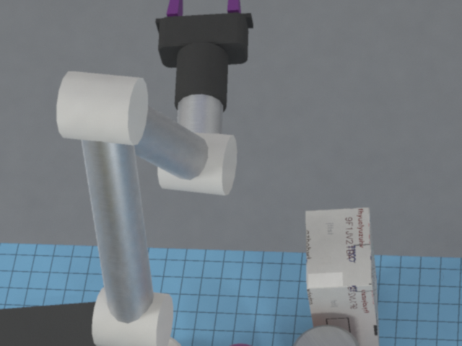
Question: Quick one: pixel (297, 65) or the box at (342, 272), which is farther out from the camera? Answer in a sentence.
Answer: Pixel (297, 65) is further.

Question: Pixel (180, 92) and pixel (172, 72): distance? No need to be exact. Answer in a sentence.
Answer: That's roughly 1.3 m.

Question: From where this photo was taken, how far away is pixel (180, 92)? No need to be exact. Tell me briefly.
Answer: Somewhere near 1.7 m.

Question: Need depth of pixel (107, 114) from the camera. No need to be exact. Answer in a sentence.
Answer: The depth is 1.5 m.

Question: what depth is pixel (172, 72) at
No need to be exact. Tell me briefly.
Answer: Roughly 3.1 m from the viewpoint.

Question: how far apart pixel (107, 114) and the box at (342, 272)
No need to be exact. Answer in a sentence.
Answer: I get 0.3 m.

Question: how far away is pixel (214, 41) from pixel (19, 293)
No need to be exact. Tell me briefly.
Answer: Around 0.4 m.

